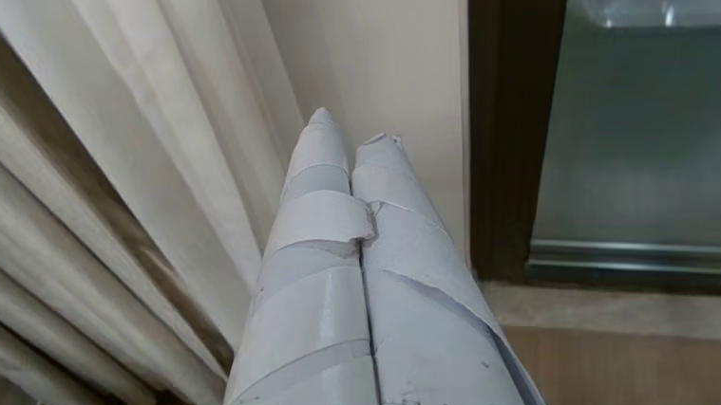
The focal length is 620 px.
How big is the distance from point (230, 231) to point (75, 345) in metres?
0.425

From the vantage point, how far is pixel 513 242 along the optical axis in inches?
46.80

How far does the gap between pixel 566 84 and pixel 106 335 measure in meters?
0.709

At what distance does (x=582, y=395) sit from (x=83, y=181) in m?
0.988

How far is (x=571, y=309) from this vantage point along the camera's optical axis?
1260 millimetres

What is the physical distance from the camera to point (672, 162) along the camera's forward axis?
3.253 feet

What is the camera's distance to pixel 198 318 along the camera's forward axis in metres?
0.839

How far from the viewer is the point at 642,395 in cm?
117.0

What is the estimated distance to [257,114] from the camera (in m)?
0.572

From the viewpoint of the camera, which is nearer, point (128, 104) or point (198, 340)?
point (128, 104)

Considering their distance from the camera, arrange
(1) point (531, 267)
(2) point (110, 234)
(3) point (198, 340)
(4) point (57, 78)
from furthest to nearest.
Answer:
(1) point (531, 267)
(3) point (198, 340)
(2) point (110, 234)
(4) point (57, 78)

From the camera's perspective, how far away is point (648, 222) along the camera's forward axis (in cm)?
115.0

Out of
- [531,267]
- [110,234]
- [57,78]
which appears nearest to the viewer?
[57,78]

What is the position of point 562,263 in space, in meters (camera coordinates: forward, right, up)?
(1.243, 0.384, -0.119)

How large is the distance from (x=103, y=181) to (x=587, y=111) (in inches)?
25.71

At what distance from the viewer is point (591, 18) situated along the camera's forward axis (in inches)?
29.50

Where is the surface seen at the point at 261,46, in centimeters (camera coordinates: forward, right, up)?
(60.1, -9.8, 15.2)

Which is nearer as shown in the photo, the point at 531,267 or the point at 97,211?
the point at 97,211

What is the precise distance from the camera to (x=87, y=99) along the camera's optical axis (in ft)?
1.550

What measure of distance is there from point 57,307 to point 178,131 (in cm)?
44.5

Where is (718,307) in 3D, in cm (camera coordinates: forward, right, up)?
(119.7, 64.5, -19.3)

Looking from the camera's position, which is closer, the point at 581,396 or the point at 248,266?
the point at 248,266

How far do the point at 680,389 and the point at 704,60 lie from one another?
2.100 ft
